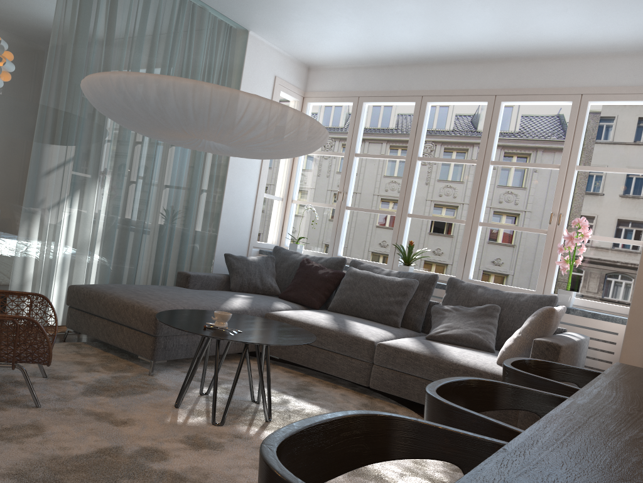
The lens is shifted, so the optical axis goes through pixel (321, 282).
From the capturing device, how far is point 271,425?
2854 millimetres

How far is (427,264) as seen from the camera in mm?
62483

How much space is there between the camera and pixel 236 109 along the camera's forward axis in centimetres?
277

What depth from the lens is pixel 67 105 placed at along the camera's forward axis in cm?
384

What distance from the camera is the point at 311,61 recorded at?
223 inches

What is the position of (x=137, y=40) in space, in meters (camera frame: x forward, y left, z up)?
(4.19, 1.39, 1.83)

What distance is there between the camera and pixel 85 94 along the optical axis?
3.11 meters

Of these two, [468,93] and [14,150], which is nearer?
[14,150]

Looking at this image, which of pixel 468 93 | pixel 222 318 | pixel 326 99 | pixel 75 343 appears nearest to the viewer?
pixel 222 318

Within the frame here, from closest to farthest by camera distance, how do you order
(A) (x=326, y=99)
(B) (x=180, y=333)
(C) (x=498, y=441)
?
1. (C) (x=498, y=441)
2. (B) (x=180, y=333)
3. (A) (x=326, y=99)

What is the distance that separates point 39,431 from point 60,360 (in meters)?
1.16

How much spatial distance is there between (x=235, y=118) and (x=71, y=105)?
5.60 ft

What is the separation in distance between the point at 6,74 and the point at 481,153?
11.9 feet

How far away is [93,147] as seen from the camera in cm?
405

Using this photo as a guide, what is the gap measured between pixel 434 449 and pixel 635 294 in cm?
282

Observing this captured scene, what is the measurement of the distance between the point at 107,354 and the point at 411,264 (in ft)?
8.81

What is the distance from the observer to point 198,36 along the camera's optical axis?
4.65 m

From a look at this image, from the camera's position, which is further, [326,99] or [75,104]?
[326,99]

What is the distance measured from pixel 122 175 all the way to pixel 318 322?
1914 millimetres

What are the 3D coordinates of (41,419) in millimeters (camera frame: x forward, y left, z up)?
(2437, 1227, -598)

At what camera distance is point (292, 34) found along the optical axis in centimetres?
503

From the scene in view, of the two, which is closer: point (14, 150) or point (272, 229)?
point (14, 150)

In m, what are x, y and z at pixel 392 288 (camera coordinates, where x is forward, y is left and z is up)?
(4.38, -0.56, -0.04)
